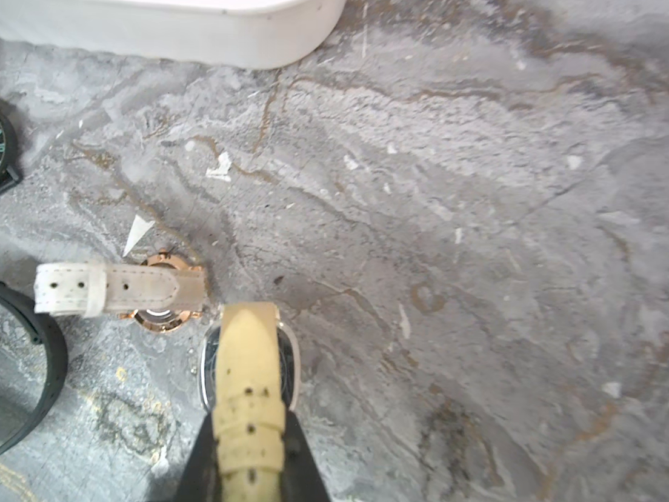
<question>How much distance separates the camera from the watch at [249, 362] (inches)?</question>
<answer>about 3.5 inches</answer>
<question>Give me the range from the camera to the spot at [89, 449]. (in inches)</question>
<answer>about 6.8 inches</answer>
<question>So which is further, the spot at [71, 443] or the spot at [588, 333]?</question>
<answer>the spot at [588, 333]</answer>
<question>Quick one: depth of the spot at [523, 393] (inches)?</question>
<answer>about 7.6 inches</answer>
